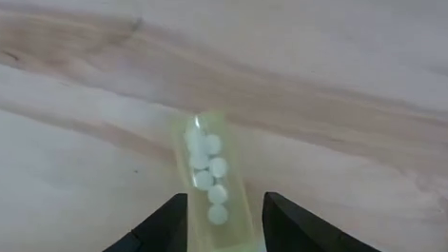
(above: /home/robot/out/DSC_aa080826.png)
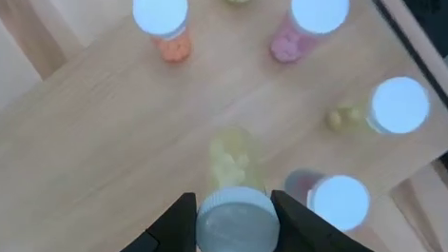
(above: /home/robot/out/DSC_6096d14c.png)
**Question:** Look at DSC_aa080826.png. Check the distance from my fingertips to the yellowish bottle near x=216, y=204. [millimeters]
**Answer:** 19 millimeters.

